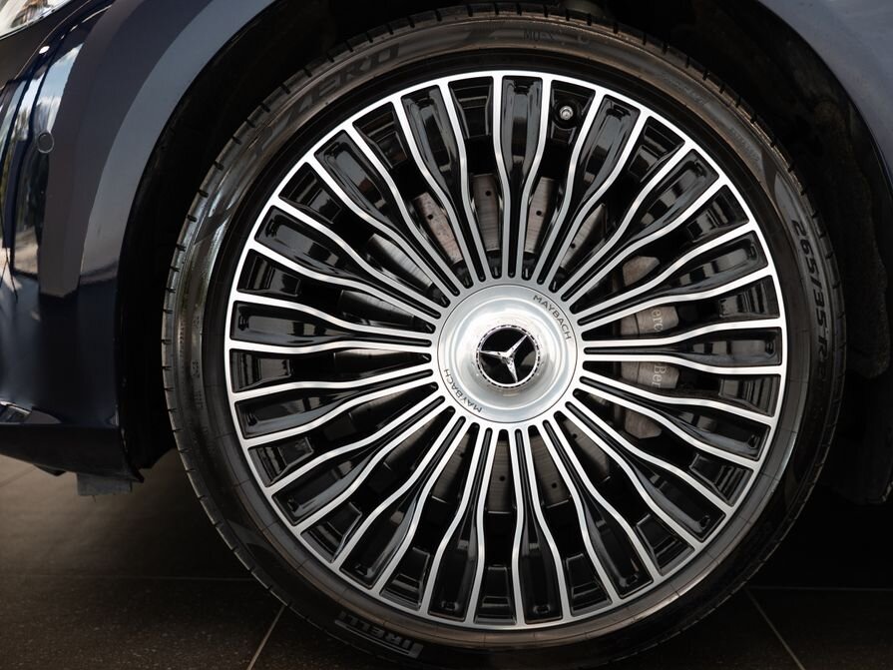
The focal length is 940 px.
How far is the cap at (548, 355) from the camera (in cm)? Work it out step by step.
Opposite edges: (437, 349), (578, 349)
Physical size: about 14.7 cm
Size in the image = 578 - 437 = 141 px
Depth = focal length * physical size / size in the image = 940 * 14.7 / 141 = 98.0 cm
